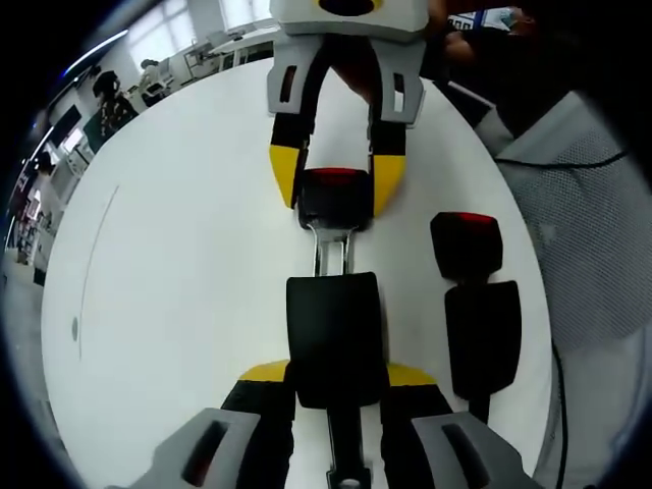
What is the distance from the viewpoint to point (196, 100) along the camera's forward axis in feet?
0.907

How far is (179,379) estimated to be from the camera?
0.370ft

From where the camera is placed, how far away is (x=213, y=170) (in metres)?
0.183

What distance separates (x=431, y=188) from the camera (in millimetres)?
167

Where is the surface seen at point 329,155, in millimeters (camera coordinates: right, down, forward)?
(-5, -95, 182)

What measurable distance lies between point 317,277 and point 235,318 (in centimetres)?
6.9

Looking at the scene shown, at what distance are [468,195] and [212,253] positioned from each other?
0.739ft

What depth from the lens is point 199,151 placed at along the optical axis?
0.652 feet

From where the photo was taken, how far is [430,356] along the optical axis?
12.0 cm

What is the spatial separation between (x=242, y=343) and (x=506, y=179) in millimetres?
311

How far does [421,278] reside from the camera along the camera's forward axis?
5.45 inches

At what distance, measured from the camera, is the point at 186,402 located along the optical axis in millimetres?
106

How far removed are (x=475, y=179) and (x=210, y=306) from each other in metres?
0.260

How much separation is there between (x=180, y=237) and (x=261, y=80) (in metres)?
0.325

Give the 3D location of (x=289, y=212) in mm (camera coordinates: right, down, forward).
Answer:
(-35, -35, 159)

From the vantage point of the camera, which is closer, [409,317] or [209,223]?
[409,317]

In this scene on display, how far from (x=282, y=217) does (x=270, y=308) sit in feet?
0.223

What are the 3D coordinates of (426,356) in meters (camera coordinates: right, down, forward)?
(0.058, 0.063, 0.120)

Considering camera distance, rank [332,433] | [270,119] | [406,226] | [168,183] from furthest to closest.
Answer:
[270,119]
[168,183]
[406,226]
[332,433]

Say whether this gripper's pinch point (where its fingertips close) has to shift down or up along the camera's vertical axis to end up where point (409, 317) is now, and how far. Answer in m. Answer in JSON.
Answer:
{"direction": "up", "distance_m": 0.021}

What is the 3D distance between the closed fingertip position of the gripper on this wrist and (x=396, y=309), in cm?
4.7

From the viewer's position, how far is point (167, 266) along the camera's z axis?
14.6 centimetres

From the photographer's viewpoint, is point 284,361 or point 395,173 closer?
point 284,361

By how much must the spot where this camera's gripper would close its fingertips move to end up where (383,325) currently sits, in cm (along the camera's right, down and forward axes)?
(2.7, -1.7, 1.3)

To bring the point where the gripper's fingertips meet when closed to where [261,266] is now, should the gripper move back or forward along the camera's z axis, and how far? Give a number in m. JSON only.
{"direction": "forward", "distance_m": 0.029}

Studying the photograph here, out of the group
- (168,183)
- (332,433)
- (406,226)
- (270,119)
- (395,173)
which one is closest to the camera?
(332,433)

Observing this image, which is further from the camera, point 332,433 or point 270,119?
point 270,119
